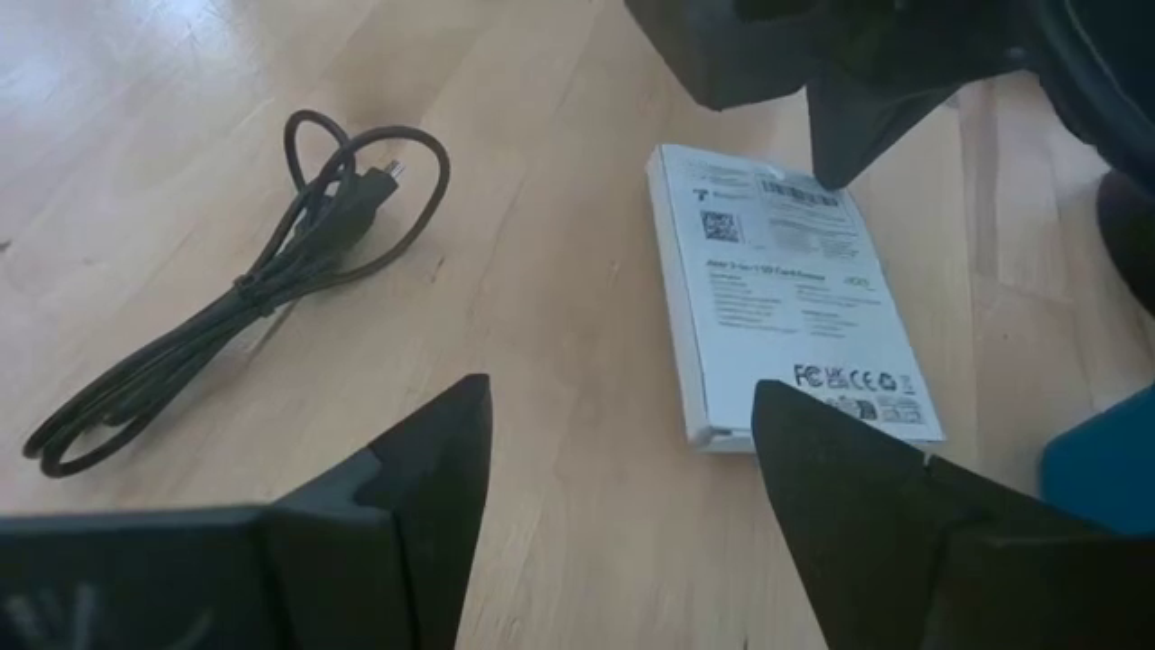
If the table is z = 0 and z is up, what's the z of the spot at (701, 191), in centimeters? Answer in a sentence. Its height is 1.5 cm.
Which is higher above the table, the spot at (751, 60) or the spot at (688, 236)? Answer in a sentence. The spot at (751, 60) is higher.
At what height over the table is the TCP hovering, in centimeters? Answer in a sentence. The tips are 7.4 cm up.
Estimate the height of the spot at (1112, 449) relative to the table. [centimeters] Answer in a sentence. Its height is 2.8 cm.
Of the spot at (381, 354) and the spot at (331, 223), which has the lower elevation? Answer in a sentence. It's the spot at (381, 354).
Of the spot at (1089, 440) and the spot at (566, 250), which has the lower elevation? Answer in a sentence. The spot at (566, 250) is lower.
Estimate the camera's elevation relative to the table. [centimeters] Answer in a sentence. It's 17.6 cm up.
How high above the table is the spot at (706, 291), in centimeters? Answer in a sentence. It's 1.5 cm up.
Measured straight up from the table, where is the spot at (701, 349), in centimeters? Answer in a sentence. It's 1.5 cm up.
